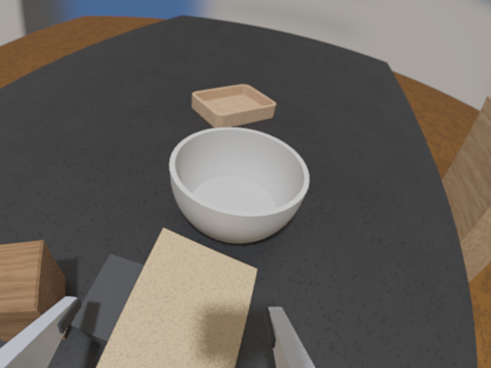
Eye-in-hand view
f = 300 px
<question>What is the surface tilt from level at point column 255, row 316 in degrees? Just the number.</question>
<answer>0</answer>
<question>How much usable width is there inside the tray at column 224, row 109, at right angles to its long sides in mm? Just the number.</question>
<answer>66</answer>
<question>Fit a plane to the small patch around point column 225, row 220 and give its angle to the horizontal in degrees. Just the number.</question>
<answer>88</answer>
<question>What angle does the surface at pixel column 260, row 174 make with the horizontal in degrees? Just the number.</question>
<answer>62</answer>
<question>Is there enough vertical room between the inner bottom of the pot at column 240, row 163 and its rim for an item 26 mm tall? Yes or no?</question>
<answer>yes</answer>
